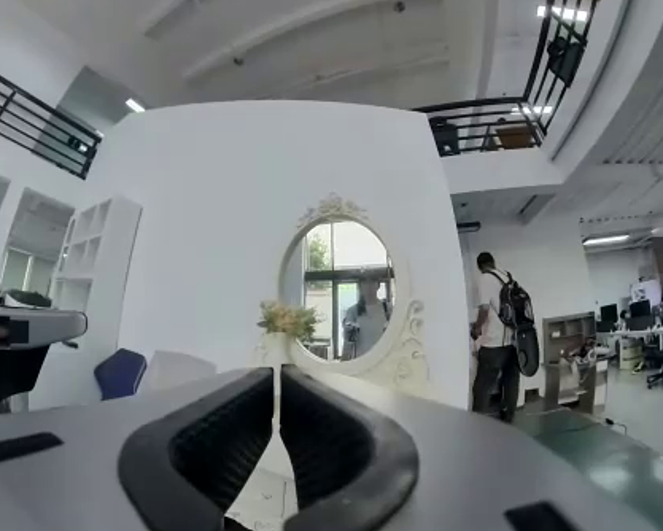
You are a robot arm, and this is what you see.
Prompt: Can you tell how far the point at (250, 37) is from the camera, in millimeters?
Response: 2866 millimeters.

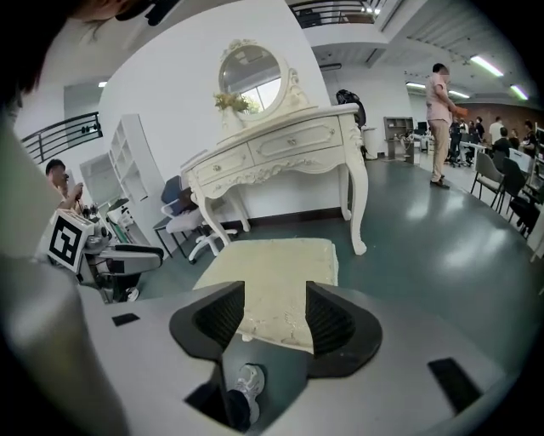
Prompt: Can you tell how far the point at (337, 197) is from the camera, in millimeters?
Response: 968 millimeters.

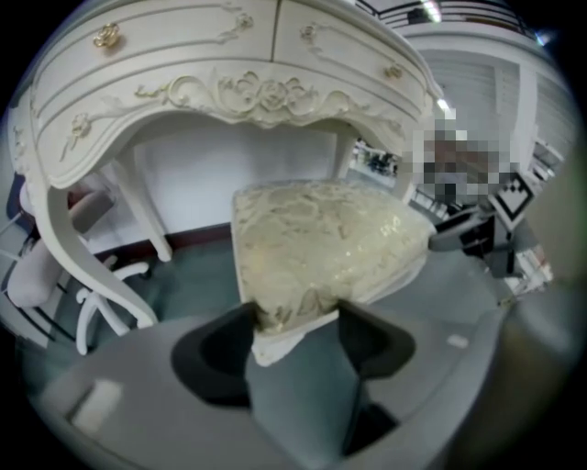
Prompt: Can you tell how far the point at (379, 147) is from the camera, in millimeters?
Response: 246 millimeters.

